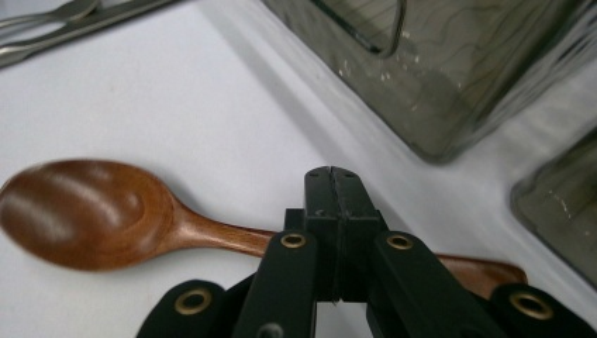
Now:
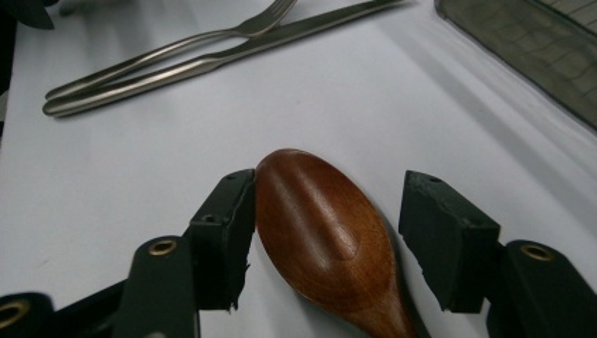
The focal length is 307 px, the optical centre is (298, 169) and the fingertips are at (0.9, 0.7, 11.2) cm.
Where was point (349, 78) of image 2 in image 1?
[165, 61]
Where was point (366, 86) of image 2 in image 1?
[179, 69]
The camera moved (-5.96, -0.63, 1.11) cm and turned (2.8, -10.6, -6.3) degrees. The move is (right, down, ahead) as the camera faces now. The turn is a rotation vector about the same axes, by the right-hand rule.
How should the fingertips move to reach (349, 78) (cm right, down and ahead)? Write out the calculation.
In image 1: (165, 61)
Lens distortion: small
With the camera's turn undone = (165, 61) rotated by (-2.8, 10.6, 6.3) degrees = (240, 73)
Disparity in x = 240 - 349 = -109 px
Pixels from centre = 240 - 298 = -58 px
Depth = (focal length * move right - pixels from centre * move ahead) / disparity = (307 * (-5.96) - (-58) * 1.11) / (-109) = (-1829.72 - (-64.38)) / (-109) = -1765.34 / (-109) = 16.2 cm
Right of the camera = (x - centre x) * depth / focal length = (349 - 298) * 16.2 / 307 = 2.7 cm
Down from the camera = (y - centre y) * depth / focal length = (78 - 169) * 16.2 / 307 = -4.8 cm
Offset = (right, down, depth) - fingertips = (2.7, -4.8, 16.2) - (0.9, 0.7, 11.2) = (1.8, -5.5, 5.0) cm
If I closed now, would that point be between the fingertips? no
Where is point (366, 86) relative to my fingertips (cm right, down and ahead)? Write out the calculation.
In image 1: (179, 69)
Lens distortion: small
With the camera's turn undone = (179, 69) rotated by (-2.8, 10.6, 6.3) degrees = (252, 81)
Disparity in x = 252 - 366 = -114 px
Pixels from centre = 252 - 298 = -46 px
Depth = (focal length * move right - pixels from centre * move ahead) / disparity = (307 * (-5.96) - (-46) * 1.11) / (-114) = (-1829.72 - (-51.06)) / (-114) = -1778.66 / (-114) = 15.6 cm
Right of the camera = (x - centre x) * depth / focal length = (366 - 298) * 15.6 / 307 = 3.5 cm
Down from the camera = (y - centre y) * depth / focal length = (86 - 169) * 15.6 / 307 = -4.2 cm
Offset = (right, down, depth) - fingertips = (3.5, -4.2, 15.6) - (0.9, 0.7, 11.2) = (2.6, -4.9, 4.4) cm
If I closed now, would that point be between the fingertips? no
